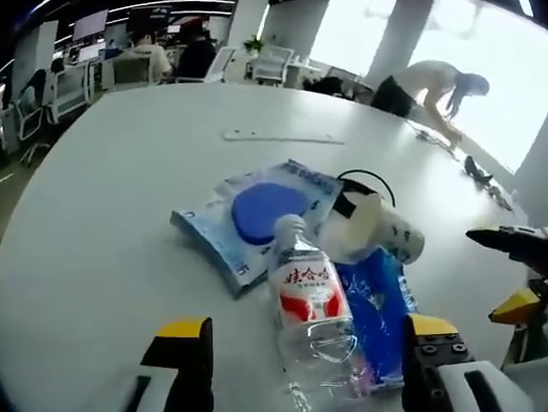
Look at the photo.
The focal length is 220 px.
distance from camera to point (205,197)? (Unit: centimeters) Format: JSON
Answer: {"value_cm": 27.8}
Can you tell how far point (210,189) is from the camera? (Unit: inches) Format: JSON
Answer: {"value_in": 11.5}
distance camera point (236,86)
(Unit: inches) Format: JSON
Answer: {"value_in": 31.7}
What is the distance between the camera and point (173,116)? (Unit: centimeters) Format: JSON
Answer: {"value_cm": 47.3}
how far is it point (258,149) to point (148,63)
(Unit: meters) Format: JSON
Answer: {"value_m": 1.898}
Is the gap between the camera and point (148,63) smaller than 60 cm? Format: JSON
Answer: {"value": false}
